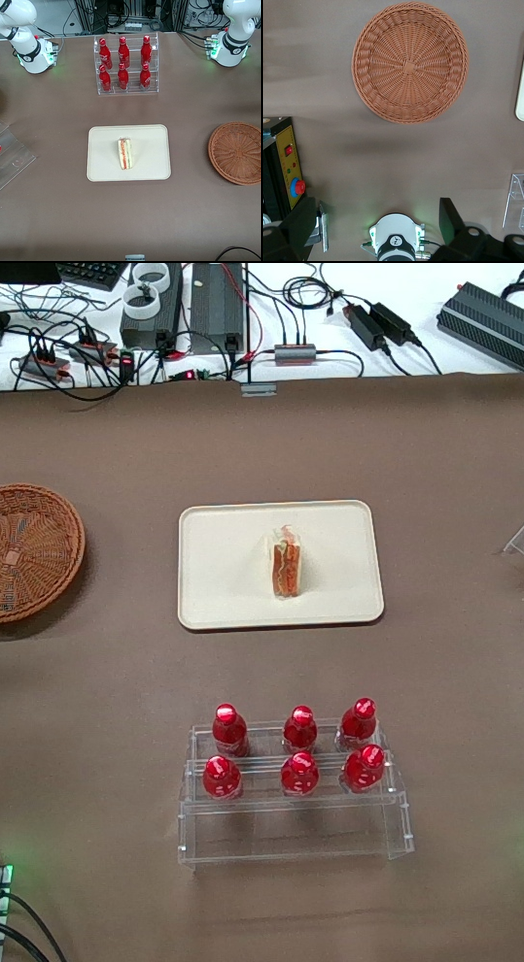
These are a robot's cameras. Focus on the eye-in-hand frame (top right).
Of the spot at x=411, y=104 and the spot at x=386, y=207, the one with the larger depth is the spot at x=386, y=207.
The depth of the spot at x=422, y=95 is 596 mm.
distance from the spot at x=316, y=68 to the spot at x=453, y=42 is roughly 370 mm
